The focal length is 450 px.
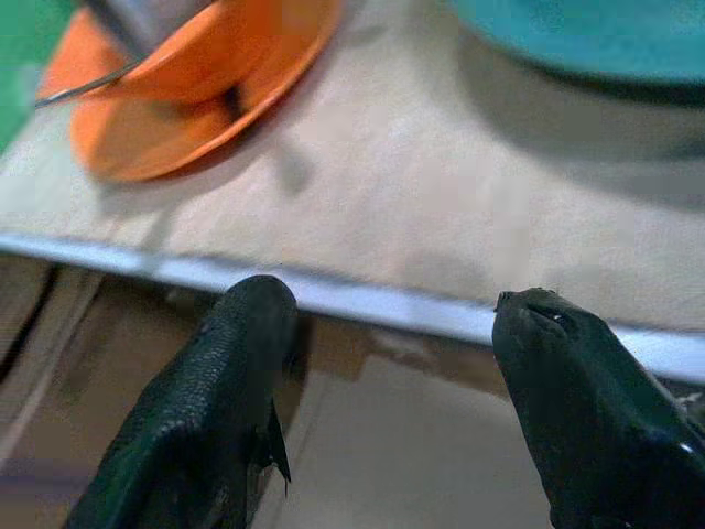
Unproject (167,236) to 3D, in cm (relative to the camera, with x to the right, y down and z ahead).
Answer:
(-10.1, -1.6, 24.2)

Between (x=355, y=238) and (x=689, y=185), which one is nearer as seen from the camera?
(x=689, y=185)

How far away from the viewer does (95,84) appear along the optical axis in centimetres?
20.5

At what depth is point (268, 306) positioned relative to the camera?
86 mm

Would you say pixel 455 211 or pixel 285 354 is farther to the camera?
pixel 455 211

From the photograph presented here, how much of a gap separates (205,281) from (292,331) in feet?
0.41

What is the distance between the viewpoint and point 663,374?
11.7 cm

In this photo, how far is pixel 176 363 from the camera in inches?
2.62

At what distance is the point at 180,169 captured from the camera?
0.27 metres

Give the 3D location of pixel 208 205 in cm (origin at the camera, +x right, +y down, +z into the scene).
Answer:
(-7.7, -3.2, 23.7)

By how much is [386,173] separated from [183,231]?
116mm

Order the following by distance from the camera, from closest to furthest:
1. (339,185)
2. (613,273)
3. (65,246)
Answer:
1. (613,273)
2. (339,185)
3. (65,246)

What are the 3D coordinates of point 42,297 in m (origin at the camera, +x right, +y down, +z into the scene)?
(-0.418, 0.041, 0.598)

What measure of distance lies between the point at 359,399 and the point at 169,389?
0.81 meters

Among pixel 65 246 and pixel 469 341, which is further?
pixel 65 246

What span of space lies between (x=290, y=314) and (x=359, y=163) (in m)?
0.11

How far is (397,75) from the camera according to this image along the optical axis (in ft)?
0.71

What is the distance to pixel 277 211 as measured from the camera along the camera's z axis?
0.21 m

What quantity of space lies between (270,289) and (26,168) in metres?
0.40

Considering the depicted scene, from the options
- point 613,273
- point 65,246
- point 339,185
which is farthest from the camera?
point 65,246

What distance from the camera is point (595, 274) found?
13.4 cm

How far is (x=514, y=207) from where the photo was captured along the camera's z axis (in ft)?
0.51

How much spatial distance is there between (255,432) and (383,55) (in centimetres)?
20.7
